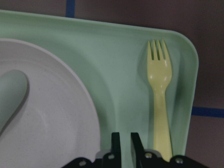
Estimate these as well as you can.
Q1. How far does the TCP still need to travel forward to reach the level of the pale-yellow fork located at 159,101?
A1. around 2.3 centimetres

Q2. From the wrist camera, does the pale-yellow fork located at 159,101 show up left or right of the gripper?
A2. right

